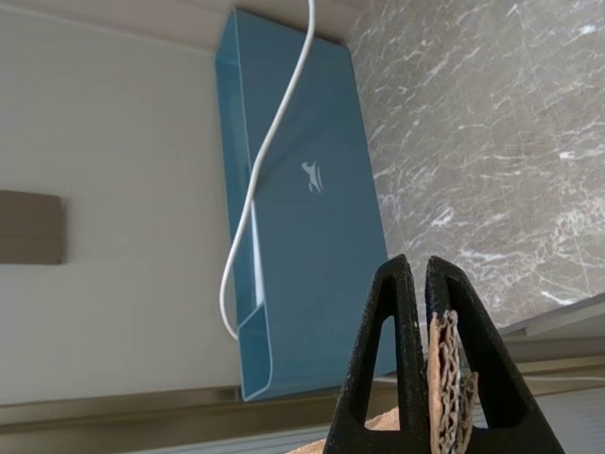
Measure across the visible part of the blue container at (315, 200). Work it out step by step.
True size ≈ 22.4 cm
Edges: (227, 202), (377, 200)
Apparent size = √((377 - 227)² + (202 - 200)²) = 150 px
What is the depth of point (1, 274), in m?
0.624
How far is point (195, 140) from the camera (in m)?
0.807
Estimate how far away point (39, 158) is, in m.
0.688
